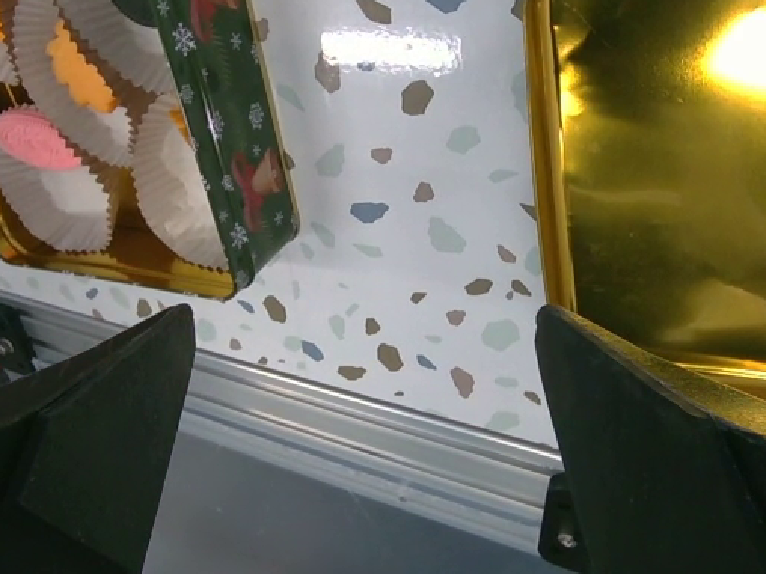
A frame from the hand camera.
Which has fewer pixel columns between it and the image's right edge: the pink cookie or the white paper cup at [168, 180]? the white paper cup
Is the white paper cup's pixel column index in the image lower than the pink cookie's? no
